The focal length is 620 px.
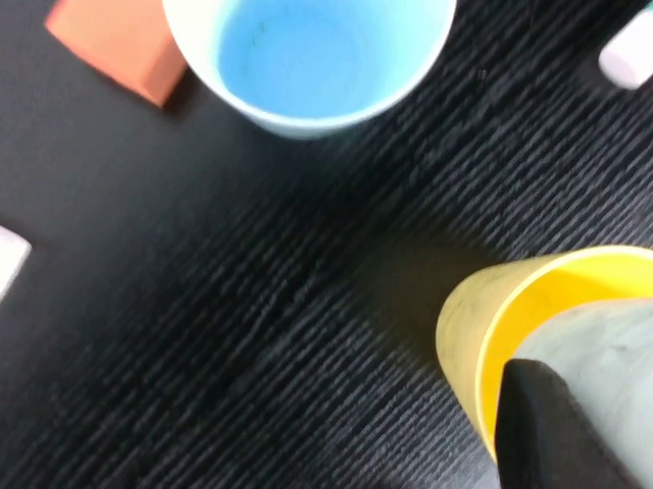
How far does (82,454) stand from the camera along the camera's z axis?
0.808 feet

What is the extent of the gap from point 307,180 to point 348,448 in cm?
11.1

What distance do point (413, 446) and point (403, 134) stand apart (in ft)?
0.425

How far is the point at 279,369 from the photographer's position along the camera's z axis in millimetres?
253

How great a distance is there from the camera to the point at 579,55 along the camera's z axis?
0.268m

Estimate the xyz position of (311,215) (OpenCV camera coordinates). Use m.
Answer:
(-0.007, -0.015, 0.257)

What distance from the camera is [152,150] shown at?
10.01 inches

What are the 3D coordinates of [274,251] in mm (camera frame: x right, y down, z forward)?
(-22, 0, 255)

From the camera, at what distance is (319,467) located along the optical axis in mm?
91

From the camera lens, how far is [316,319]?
0.838 feet

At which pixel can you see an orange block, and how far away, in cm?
(116, 45), 21.9 cm

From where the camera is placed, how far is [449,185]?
0.262m

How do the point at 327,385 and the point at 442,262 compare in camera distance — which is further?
the point at 442,262

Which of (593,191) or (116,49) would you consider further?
(593,191)

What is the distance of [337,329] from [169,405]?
74 millimetres

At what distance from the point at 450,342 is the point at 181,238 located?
115 millimetres

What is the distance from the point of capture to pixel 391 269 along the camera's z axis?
258 mm

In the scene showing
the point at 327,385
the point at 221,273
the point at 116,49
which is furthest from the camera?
the point at 221,273
